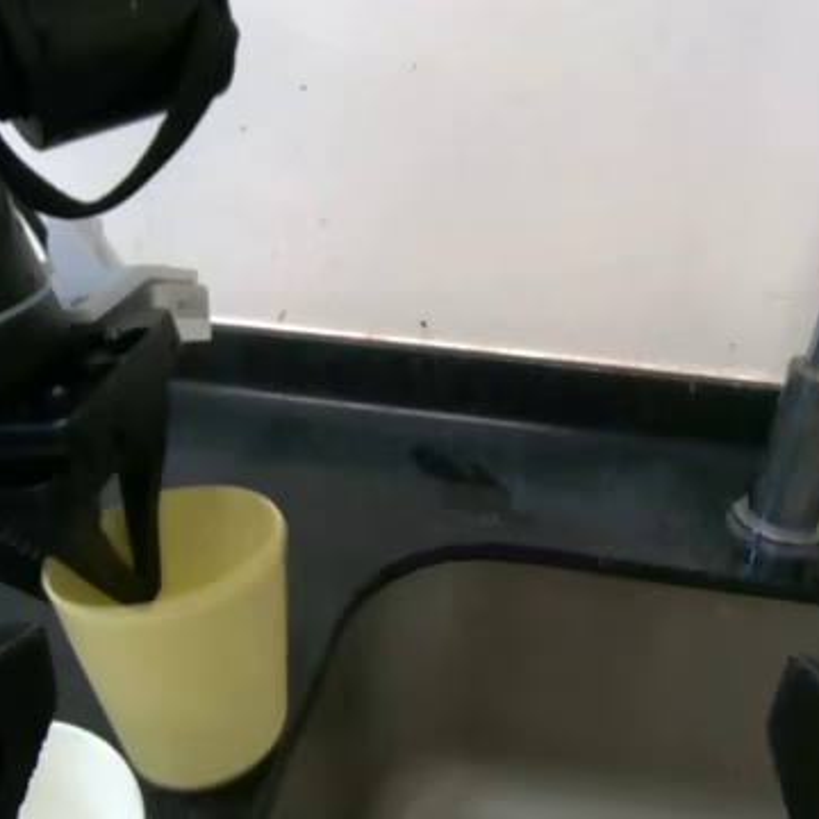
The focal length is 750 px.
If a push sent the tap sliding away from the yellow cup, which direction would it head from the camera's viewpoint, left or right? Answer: right
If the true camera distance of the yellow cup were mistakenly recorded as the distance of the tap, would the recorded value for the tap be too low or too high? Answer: too low
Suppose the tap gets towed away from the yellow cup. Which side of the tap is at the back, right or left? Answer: left
